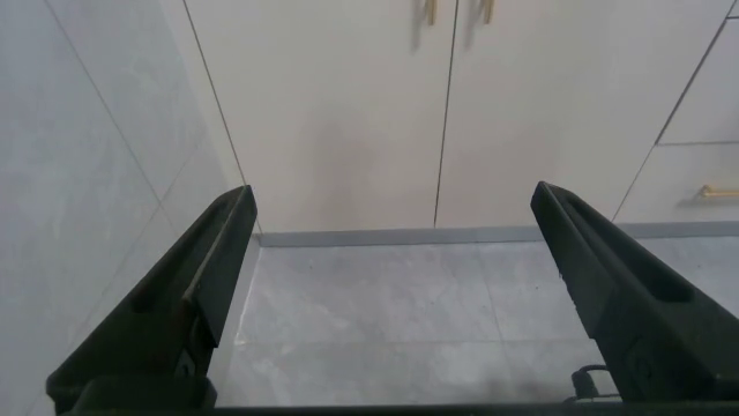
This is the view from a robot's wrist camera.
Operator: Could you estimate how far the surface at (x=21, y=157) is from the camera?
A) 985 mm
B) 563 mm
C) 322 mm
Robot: C) 322 mm
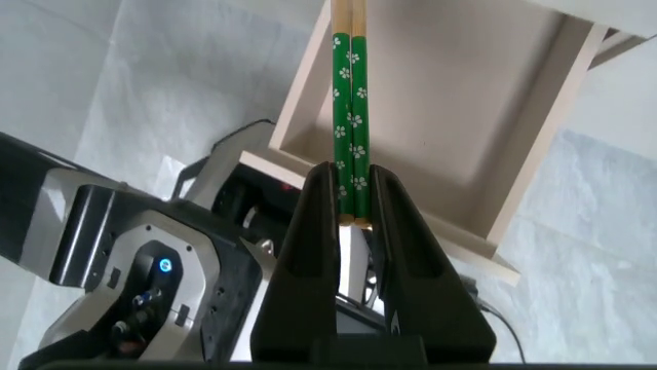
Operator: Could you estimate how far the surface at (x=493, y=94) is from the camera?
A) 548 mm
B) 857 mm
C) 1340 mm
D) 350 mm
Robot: A) 548 mm
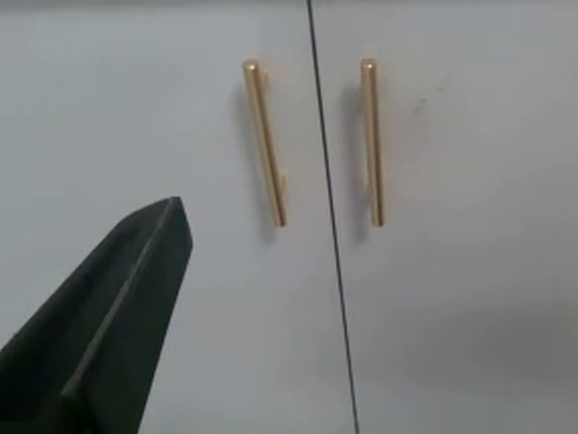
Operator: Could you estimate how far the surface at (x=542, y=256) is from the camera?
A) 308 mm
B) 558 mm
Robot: B) 558 mm
